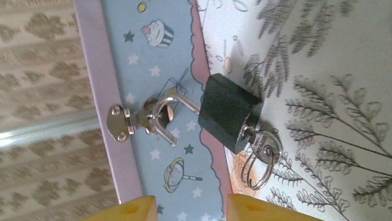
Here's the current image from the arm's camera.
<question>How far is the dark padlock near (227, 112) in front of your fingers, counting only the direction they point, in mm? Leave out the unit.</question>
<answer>45</answer>
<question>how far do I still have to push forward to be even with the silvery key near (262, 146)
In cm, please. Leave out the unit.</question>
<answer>3.7</answer>
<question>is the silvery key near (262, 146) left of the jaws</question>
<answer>no</answer>
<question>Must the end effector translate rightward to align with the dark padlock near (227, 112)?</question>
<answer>yes</answer>
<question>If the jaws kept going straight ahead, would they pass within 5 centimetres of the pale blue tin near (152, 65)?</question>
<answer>yes</answer>
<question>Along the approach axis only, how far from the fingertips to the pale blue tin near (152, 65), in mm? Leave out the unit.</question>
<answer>92</answer>
